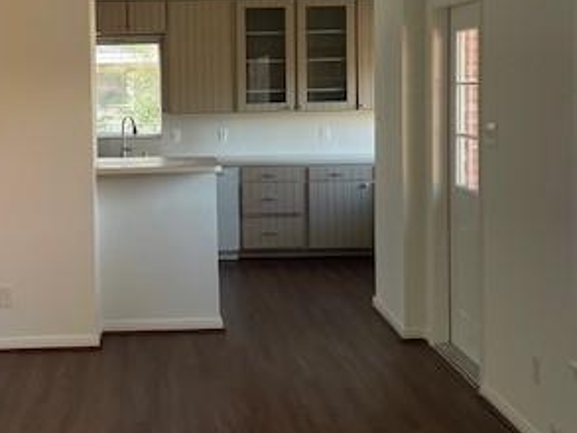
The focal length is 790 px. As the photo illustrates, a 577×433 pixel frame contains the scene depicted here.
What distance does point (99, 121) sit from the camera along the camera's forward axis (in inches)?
277

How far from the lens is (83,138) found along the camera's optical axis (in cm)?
453

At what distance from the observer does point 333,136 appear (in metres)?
7.53

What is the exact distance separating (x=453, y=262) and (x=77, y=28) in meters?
2.56

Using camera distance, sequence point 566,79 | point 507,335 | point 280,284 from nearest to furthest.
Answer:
1. point 566,79
2. point 507,335
3. point 280,284

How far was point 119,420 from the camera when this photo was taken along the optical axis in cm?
380

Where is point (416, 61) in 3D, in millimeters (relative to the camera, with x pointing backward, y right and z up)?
(-4797, 748, 926)

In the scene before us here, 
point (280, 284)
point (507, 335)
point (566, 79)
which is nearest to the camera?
point (566, 79)

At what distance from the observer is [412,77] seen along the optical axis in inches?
190

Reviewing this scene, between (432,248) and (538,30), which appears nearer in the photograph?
(538,30)

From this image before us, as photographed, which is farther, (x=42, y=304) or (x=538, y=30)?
(x=42, y=304)

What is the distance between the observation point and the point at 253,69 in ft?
23.0

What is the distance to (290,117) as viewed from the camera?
746 cm

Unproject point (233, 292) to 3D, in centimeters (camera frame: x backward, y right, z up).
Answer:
(-611, -43, -57)

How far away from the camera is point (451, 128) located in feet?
15.2

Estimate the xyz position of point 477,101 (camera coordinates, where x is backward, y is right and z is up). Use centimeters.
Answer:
(-413, 94, 59)

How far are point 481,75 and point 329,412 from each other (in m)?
1.78

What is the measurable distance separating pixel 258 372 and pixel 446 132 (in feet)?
5.66

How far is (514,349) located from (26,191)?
8.95 ft

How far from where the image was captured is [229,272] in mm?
6705

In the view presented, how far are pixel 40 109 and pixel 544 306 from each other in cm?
285

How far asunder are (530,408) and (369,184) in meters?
3.54

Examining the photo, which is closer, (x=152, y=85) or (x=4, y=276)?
(x=4, y=276)
